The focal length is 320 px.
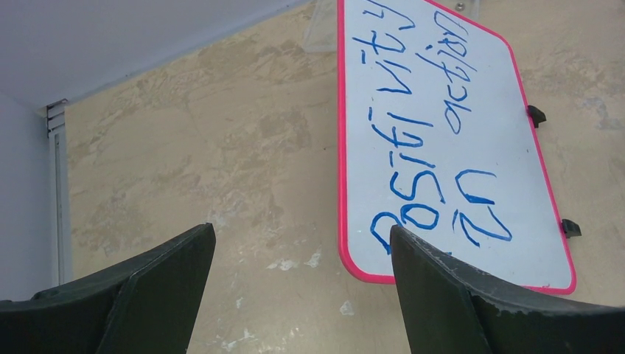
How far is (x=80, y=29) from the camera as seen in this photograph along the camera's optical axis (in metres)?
0.52

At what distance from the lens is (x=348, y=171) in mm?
251

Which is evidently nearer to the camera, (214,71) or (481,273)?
(481,273)

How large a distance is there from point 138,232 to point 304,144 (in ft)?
0.89

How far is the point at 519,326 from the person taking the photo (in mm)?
54

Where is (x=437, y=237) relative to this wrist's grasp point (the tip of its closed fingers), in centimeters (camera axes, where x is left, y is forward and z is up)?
(-10.9, 11.8, -2.5)

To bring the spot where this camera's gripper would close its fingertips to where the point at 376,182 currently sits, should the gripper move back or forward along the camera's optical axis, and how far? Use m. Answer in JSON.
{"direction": "forward", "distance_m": 0.111}

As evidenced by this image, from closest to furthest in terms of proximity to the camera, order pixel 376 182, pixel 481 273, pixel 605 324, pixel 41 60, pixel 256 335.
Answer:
pixel 605 324
pixel 481 273
pixel 376 182
pixel 256 335
pixel 41 60

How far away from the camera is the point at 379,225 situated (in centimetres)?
24.5

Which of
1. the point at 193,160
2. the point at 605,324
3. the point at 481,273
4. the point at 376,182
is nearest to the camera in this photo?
the point at 605,324

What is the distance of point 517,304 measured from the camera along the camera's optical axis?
0.217 feet

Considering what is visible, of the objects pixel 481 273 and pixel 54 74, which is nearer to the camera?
pixel 481 273

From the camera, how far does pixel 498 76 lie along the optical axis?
40.4 cm

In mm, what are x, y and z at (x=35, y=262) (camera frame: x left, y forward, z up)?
(420, 465, -122)

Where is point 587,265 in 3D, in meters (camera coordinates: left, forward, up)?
(-0.301, 0.349, -0.095)

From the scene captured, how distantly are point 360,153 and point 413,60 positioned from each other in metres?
0.15

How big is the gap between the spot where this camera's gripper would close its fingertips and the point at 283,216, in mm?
283

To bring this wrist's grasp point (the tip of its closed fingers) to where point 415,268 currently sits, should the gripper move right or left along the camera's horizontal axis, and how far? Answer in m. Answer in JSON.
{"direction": "right", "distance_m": 0.041}

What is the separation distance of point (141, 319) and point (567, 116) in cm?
52.9

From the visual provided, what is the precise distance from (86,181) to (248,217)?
28.9 centimetres

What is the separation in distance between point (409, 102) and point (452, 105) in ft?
0.21

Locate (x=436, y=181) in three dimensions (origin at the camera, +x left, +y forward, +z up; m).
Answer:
(-0.109, 0.289, -0.002)

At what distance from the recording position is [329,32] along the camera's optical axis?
55.6 centimetres

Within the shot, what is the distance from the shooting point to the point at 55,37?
516mm

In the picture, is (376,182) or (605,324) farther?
(376,182)

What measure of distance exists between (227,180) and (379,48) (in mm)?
277

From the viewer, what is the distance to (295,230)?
41.7 cm
